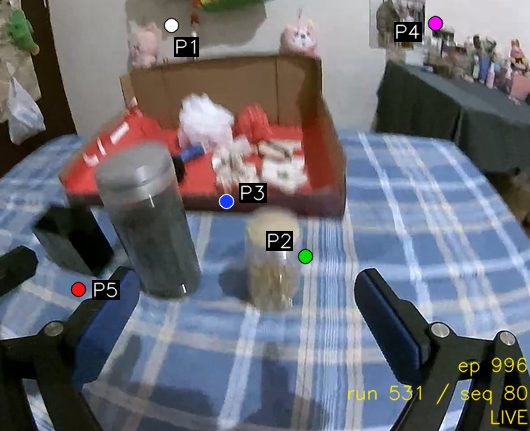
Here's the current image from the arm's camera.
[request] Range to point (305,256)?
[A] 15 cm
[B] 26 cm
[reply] [B]
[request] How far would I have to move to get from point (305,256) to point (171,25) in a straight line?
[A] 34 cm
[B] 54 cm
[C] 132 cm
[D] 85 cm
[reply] [C]
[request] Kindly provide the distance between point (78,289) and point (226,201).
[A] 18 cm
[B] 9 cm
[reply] [A]
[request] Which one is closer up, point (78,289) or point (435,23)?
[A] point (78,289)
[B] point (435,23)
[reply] [A]
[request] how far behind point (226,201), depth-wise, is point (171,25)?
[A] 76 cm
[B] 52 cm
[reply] [A]
